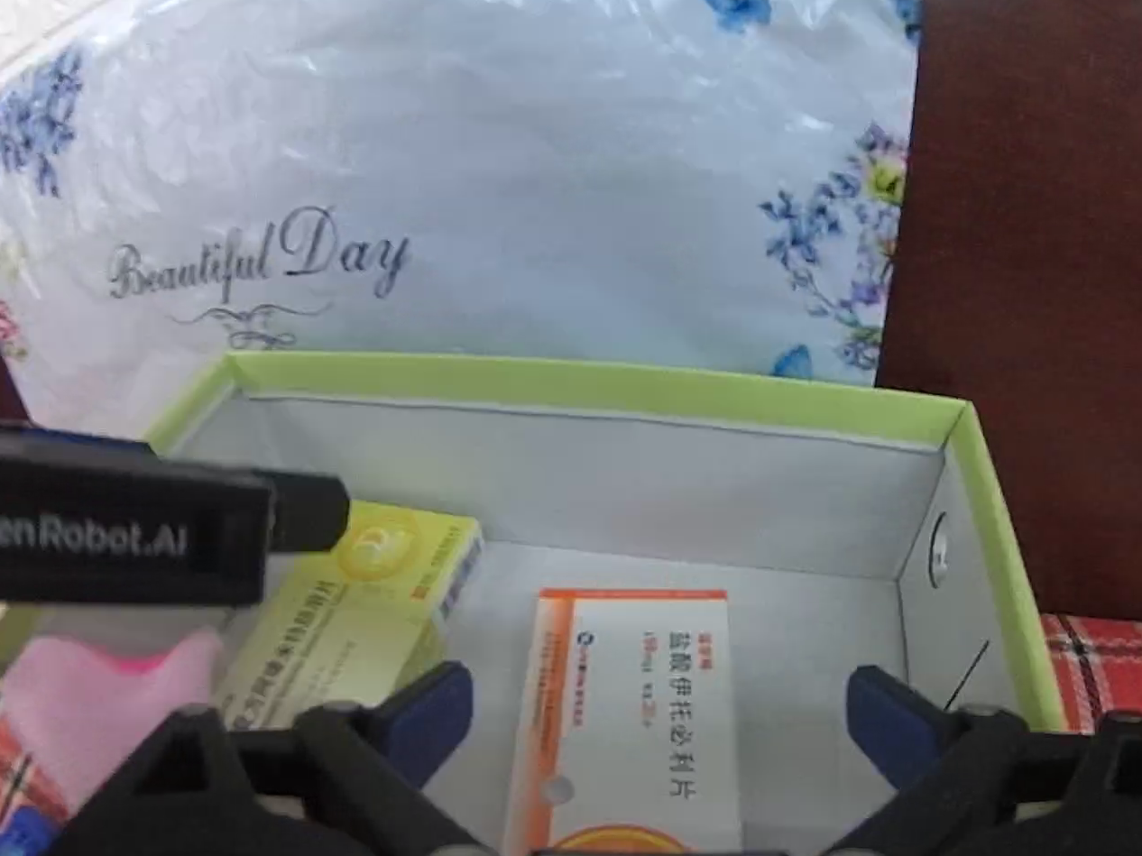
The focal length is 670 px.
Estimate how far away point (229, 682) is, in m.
0.191
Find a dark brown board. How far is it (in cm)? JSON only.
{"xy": [1104, 283], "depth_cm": 16.8}
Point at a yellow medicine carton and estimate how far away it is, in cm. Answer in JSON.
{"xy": [357, 620], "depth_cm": 21.6}
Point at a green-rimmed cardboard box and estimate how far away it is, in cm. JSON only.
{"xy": [980, 501], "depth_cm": 17.1}
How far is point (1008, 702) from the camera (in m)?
0.132
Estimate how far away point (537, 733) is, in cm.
19.0
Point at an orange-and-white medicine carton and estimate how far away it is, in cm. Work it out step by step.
Location: (633, 716)
Edges: (520, 727), (733, 714)
Span in the image = √((733 − 520)² + (727 − 714)²) = 213 px
Real span ≈ 6.4 cm
Distance = focal length × real span / span in the image = 670 × 6.4 / 213 = 20.1 cm
